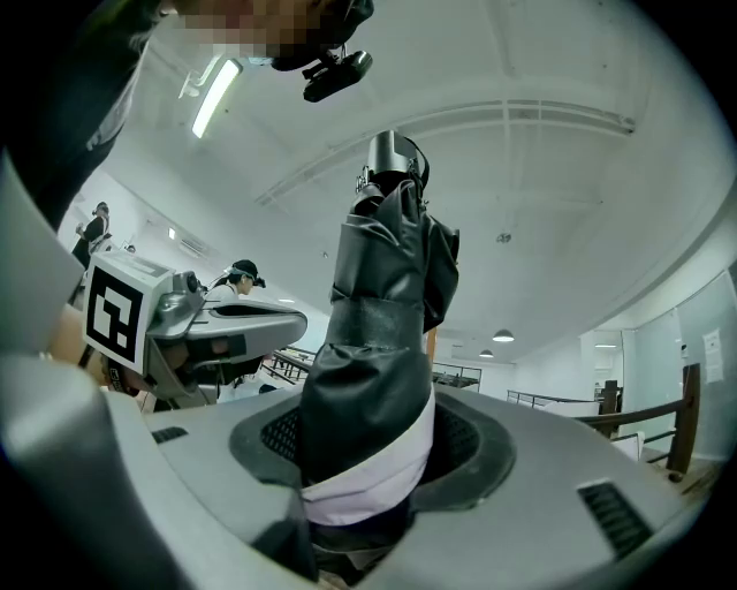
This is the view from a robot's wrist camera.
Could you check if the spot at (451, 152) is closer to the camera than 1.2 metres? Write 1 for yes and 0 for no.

0

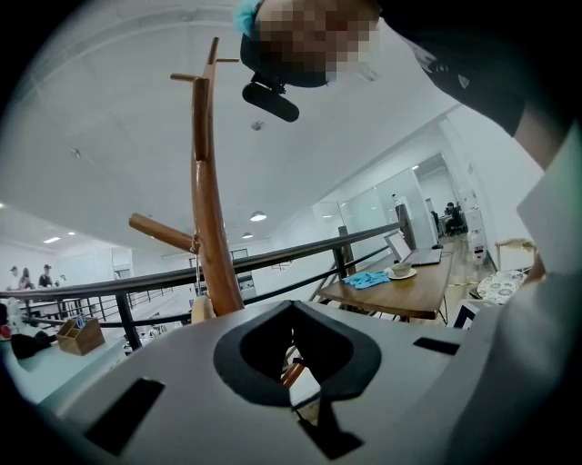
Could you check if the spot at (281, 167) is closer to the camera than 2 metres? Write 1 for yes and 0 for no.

0

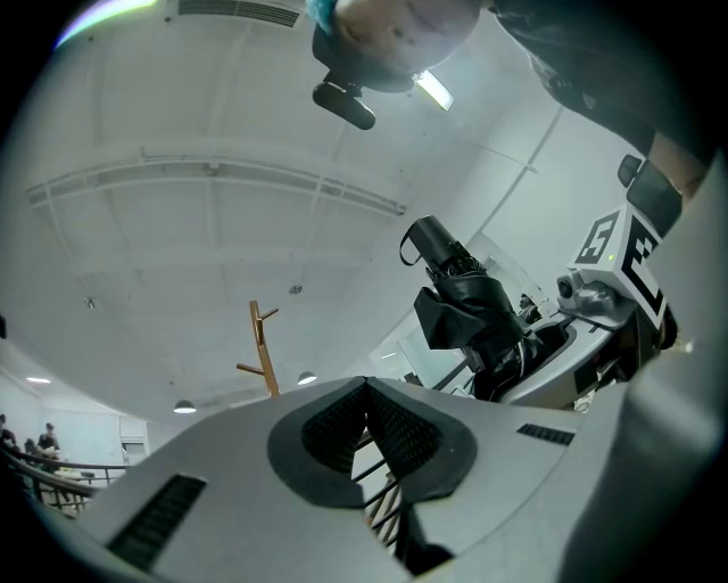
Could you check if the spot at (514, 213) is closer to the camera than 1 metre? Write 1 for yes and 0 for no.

0

